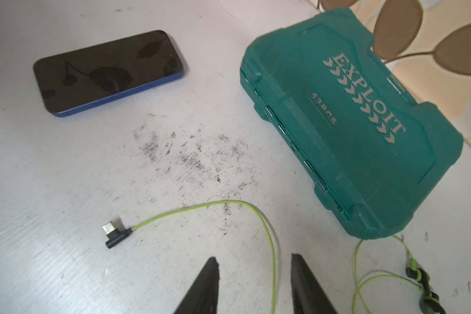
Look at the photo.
what's the side-to-side gap from the fingers to the small black plug
In inches, please. Format: JSON Count left as positive.
Answer: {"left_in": 4.9}
Using the camera on my hand, how far up or down is the teal toolbox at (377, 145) from where I point, in inches? Format: JSON Use signs: + is up.
Answer: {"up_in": 0.4}
Please report the left/right offset of the teal toolbox from the gripper. In inches, please. Format: JSON Positive means left.
Answer: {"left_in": -5.4}
Quick check: fingertips to the small black plug, along the approach axis, how far, in inches? Format: JSON
Answer: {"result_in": 2.5}
how far is the teal toolbox in front of gripper along the direction its pointing
In inches, please. Format: JSON
Answer: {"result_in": 5.1}
